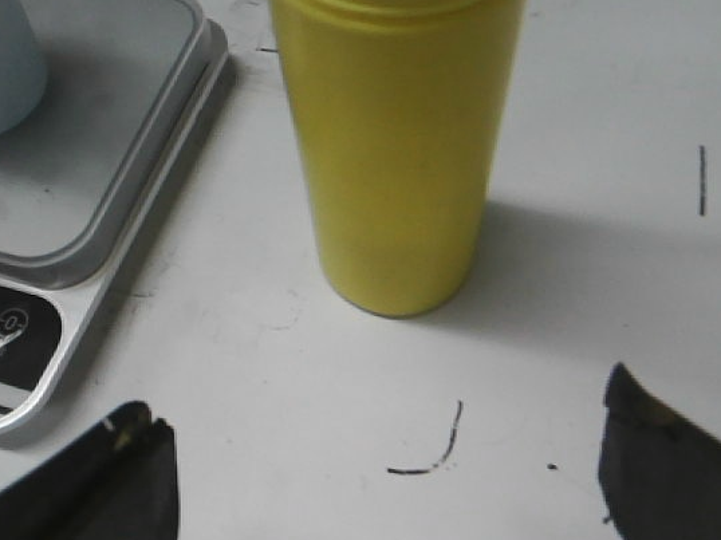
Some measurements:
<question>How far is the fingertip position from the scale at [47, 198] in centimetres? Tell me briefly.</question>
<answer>roughly 18.6 centimeters</answer>
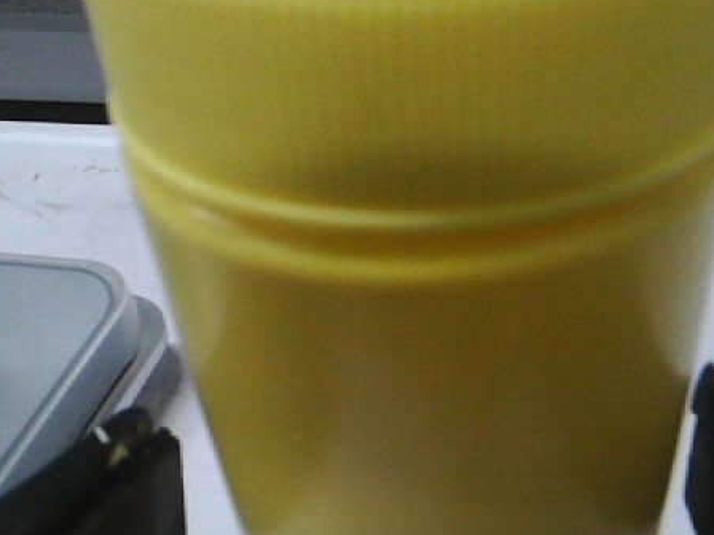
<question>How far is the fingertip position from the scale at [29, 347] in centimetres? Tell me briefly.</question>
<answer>roughly 13.8 centimeters</answer>
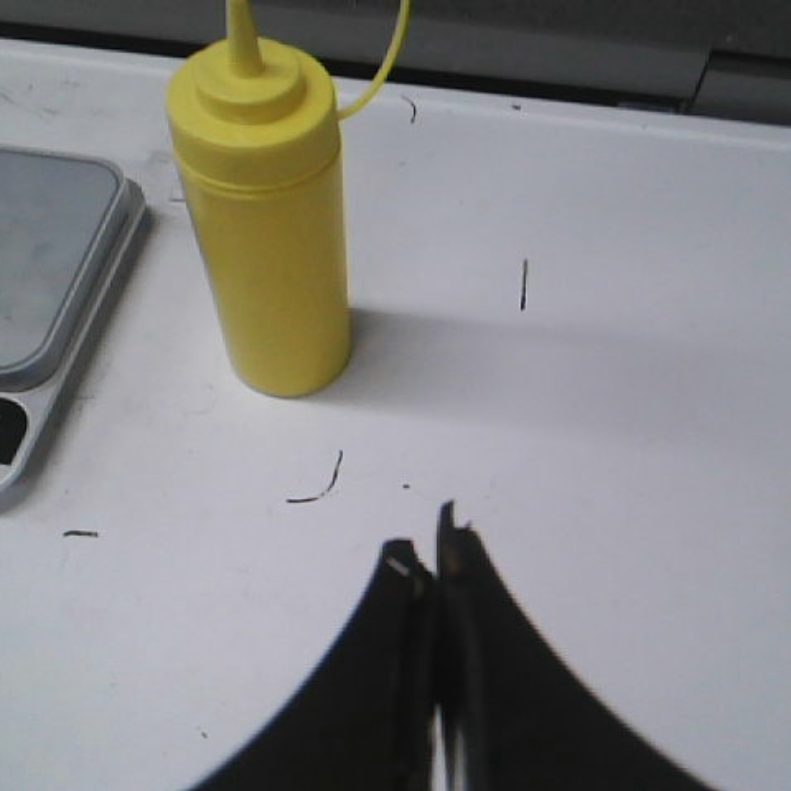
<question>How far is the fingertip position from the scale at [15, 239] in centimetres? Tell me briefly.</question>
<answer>roughly 37.5 centimeters</answer>
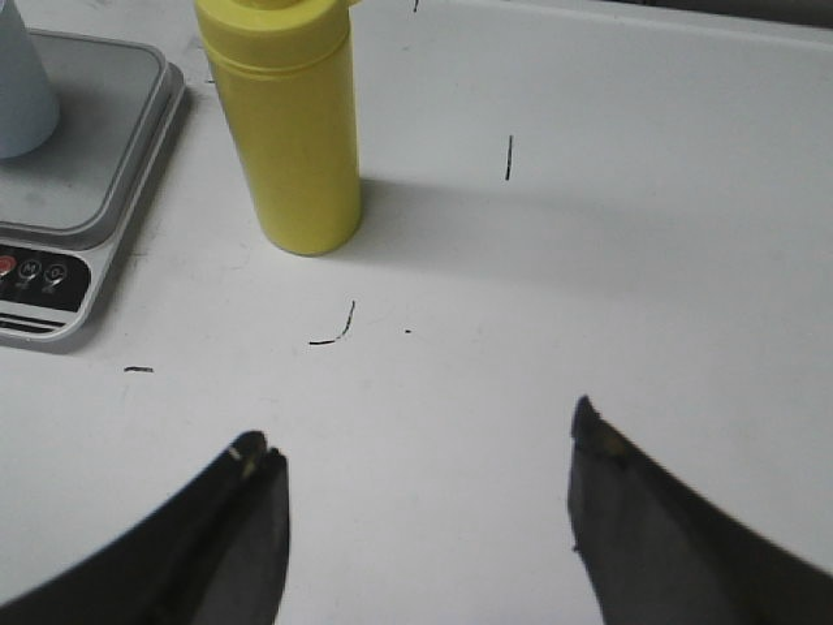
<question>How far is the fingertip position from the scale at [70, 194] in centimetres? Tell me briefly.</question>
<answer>roughly 32.2 centimeters</answer>
